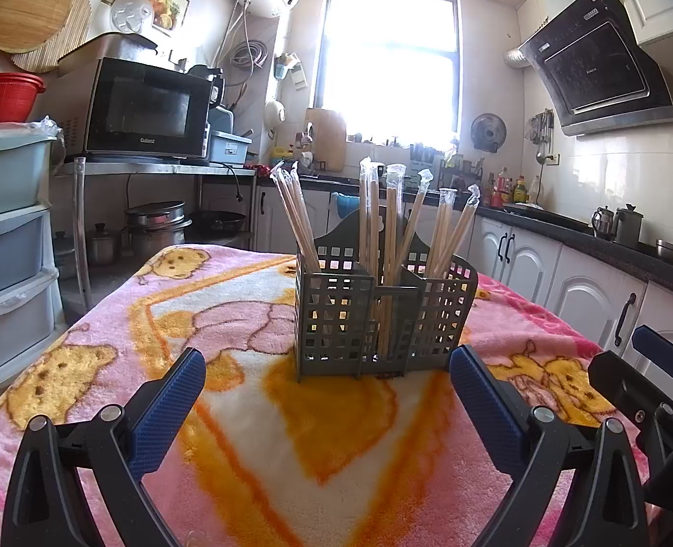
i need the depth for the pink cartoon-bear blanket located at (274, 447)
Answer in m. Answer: Approximately 0.188 m.
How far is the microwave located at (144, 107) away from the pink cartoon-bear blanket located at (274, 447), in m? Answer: Approximately 0.842 m.
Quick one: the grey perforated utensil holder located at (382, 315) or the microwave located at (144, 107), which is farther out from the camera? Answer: The microwave.
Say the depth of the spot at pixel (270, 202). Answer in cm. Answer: Approximately 163.1 cm.
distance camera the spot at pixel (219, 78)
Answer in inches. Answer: Approximately 39.1 in.
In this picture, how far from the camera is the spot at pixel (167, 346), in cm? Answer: Approximately 28.1 cm.
